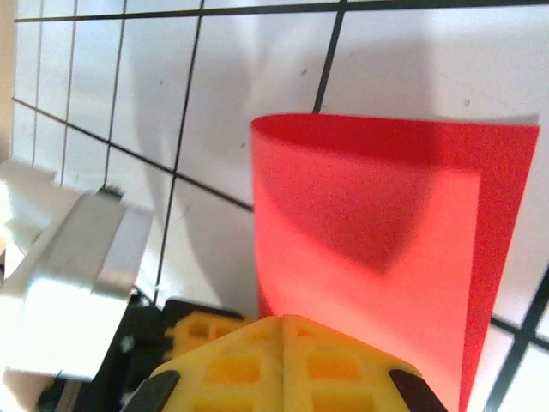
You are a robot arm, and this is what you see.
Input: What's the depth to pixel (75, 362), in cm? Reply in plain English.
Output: From the lens, pixel (75, 362) is about 9.7 centimeters away.
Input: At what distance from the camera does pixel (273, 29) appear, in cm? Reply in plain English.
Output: The camera sees pixel (273, 29) at a depth of 16.8 centimeters.
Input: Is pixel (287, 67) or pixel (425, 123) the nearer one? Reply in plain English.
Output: Between pixel (425, 123) and pixel (287, 67), the nearer to the camera turns out to be pixel (425, 123).
